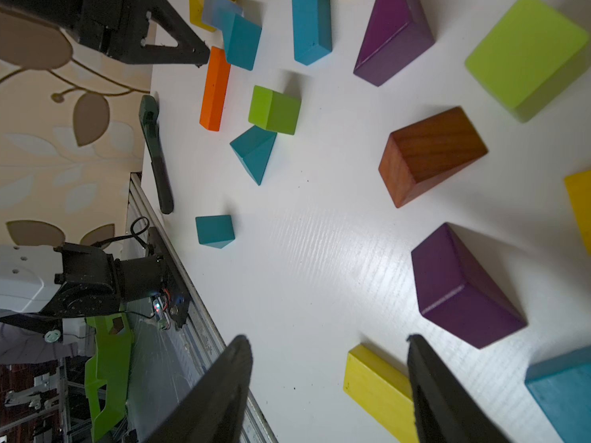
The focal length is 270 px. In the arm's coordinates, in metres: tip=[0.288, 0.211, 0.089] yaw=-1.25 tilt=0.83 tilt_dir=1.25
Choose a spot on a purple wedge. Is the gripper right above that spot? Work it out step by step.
Purple wedge: pixel (466, 289)
Where the gripper would land: (421, 290)
Offset right in the image ≈ 0.032 m
Offset up in the image ≈ 0.015 m
Image right, in the arm's axes = (cos(yaw), sin(yaw)) = (cos(-1.25), sin(-1.25)) = (0.315, -0.949)
Image up, in the arm's axes = (-sin(yaw), cos(yaw)) = (0.949, 0.315)
Move = offset right × image right + offset up × image up = 0.032 × (0.315, -0.949) + 0.015 × (0.949, 0.315) = (0.024, -0.026) m
New position = tip + move = (0.288, 0.211) + (0.024, -0.026) = (0.312, 0.185) m
Distance to move = √(0.024² + (-0.026)²) = 0.035 m
Lined up (within 0.02 m)? 0.035 ≥ 0.02, so no
